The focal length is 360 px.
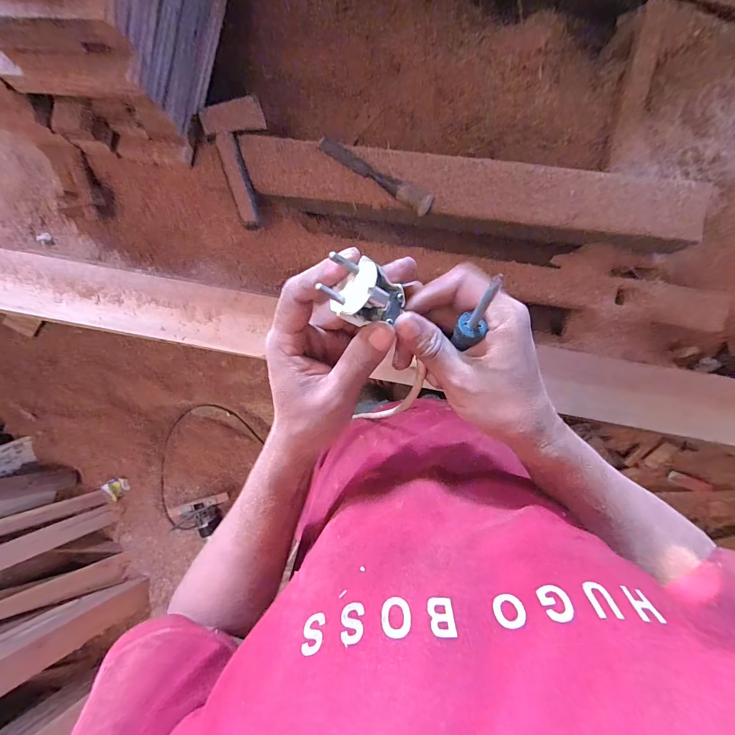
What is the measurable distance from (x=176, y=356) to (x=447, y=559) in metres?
1.638

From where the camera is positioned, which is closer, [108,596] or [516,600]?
[516,600]

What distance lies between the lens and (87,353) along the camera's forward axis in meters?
1.486

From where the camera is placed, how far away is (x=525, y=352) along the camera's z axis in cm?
21.6

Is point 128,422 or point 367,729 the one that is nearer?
point 367,729

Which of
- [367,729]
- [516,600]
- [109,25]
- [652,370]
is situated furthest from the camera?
[652,370]

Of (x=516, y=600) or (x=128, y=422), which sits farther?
(x=128, y=422)

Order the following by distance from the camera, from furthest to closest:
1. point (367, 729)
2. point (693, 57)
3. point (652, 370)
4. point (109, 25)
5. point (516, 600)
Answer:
point (693, 57) → point (652, 370) → point (109, 25) → point (516, 600) → point (367, 729)

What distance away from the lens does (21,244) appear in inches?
31.22

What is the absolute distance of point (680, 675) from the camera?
0.482 feet

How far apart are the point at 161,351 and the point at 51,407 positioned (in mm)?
464

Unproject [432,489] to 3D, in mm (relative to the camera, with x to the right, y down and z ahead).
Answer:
(49, 93, 274)

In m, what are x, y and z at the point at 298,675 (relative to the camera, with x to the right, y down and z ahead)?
(-0.031, 0.137, 0.159)

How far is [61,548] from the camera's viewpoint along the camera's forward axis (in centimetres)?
137.2

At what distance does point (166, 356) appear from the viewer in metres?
1.566

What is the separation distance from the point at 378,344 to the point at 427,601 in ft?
0.449

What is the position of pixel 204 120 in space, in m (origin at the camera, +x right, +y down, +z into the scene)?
(-0.315, -0.477, 0.694)

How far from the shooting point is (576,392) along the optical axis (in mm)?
646

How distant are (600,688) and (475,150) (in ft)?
3.342

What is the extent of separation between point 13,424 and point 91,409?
26.1 cm

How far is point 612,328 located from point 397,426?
580 millimetres

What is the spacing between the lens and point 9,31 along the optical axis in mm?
539

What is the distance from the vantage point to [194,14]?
0.654 meters
